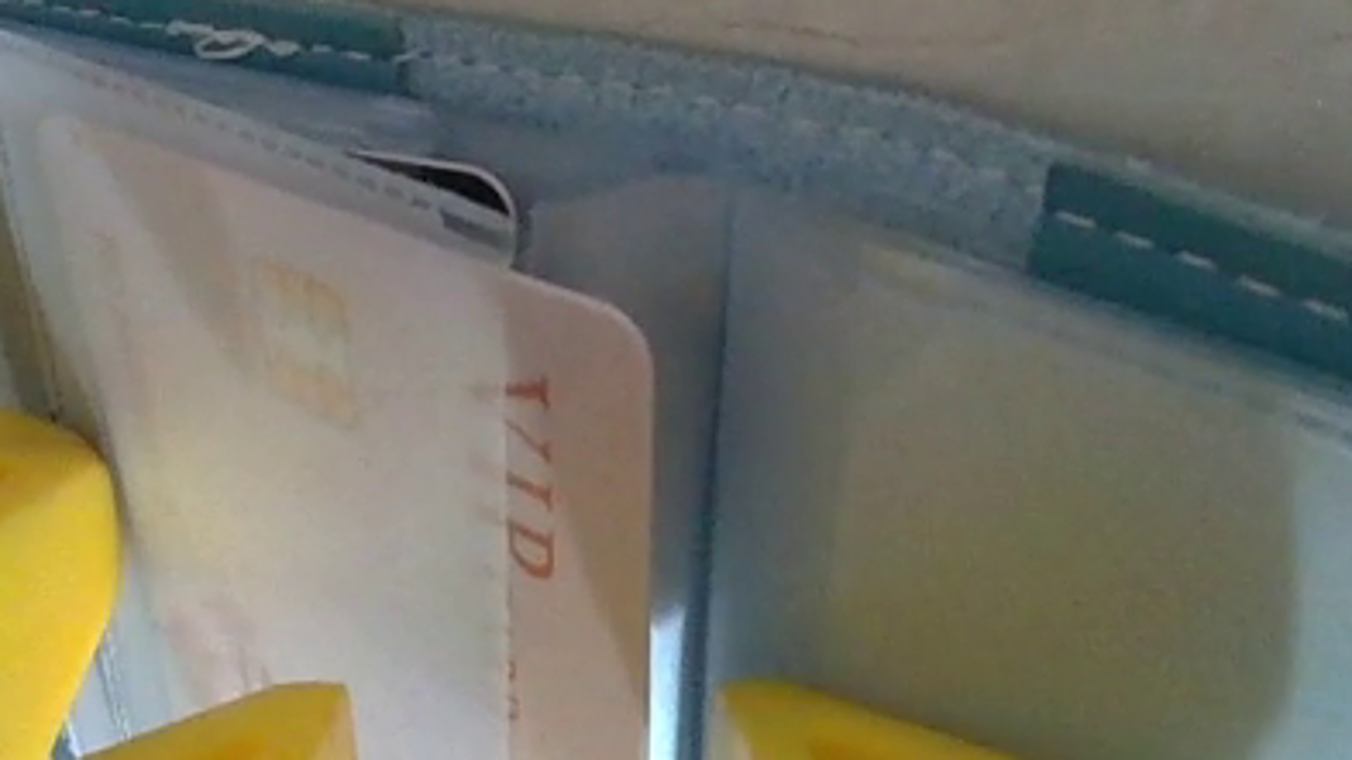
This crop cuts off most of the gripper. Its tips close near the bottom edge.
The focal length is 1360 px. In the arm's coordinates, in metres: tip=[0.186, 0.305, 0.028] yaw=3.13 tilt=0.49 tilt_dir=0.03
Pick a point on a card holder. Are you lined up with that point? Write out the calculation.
Card holder: at (1178, 493)
Where the gripper would land: (547, 722)
Offset right in the image ≈ 0.035 m
Offset up in the image ≈ 0.028 m
Image right, in the arm's axes = (cos(yaw), sin(yaw)) = (cos(3.13), sin(3.13)) = (-1.000, 0.012)
Image up, in the arm's axes = (-sin(yaw), cos(yaw)) = (-0.012, -1.000)
Move = offset right × image right + offset up × image up = 0.035 × (-1.000, 0.012) + 0.028 × (-0.012, -1.000) = (-0.035, -0.028) m
New position = tip + move = (0.186, 0.305) + (-0.035, -0.028) = (0.151, 0.277) m
Length of the move = √((-0.035)² + (-0.028)²) = 0.045 m
Lined up (within 0.02 m)? 0.045 ≥ 0.02, so no
